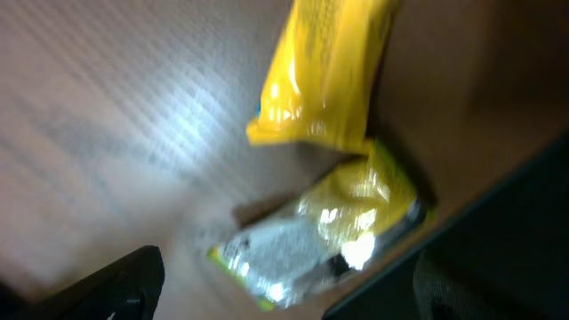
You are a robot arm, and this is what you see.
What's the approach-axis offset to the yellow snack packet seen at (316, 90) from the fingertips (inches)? Still 2.1 inches.
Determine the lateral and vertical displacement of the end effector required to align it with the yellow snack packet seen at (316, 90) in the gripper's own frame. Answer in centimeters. To line the gripper up with the yellow snack packet seen at (316, 90) in its own frame, it should move 1.4 centimeters right and 4.5 centimeters up.
